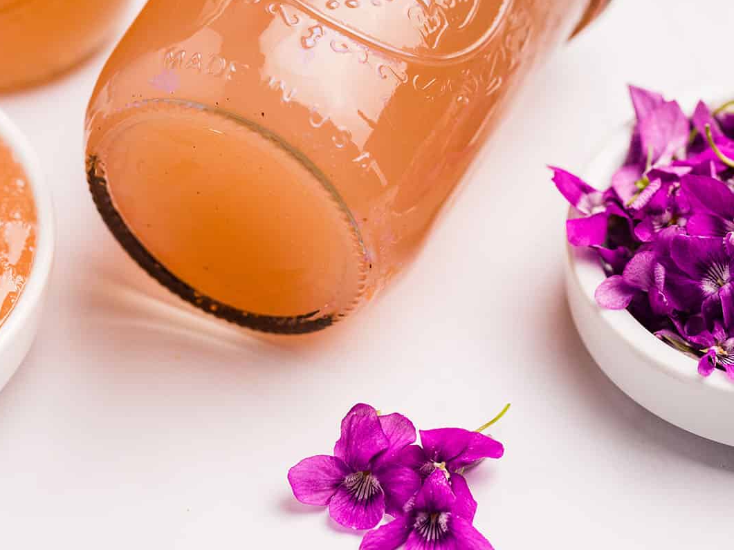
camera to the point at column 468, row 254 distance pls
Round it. ~16 inches.
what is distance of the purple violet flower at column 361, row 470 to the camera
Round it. ~15 inches.
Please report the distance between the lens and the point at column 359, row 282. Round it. ~15 inches.
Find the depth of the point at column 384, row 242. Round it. ~15 inches.
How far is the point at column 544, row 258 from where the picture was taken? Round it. ~16 inches.
